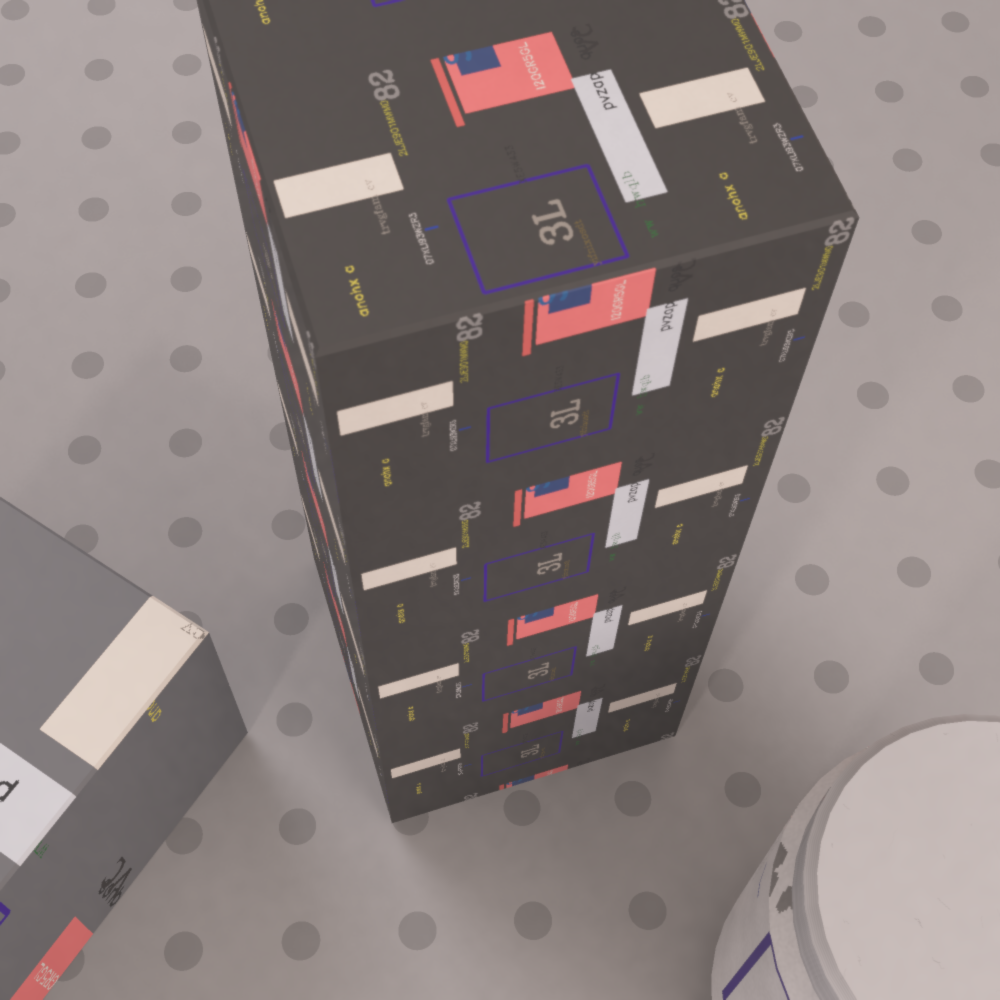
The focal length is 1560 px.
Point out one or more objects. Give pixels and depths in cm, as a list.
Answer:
- box (525, 348): 20.5 cm

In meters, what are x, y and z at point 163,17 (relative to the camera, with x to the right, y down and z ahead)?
(-0.107, -0.153, 0.494)

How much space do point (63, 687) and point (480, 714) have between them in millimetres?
86

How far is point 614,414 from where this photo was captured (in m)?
0.229

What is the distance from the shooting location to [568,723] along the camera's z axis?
1.149ft

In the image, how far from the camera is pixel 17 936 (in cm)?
32.2

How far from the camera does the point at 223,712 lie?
362 millimetres

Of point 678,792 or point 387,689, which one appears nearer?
point 387,689

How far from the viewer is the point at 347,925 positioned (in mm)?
364

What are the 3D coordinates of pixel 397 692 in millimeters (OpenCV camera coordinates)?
(-20, 37, 300)

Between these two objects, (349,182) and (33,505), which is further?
(33,505)

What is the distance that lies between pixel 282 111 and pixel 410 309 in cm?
3.6

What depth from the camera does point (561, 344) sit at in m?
0.207

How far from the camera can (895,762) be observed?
0.277m

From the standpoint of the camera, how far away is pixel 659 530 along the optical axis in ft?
0.891

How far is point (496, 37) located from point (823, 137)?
283 millimetres

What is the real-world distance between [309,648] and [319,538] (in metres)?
0.070

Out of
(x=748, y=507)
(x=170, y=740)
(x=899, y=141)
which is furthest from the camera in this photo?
(x=899, y=141)
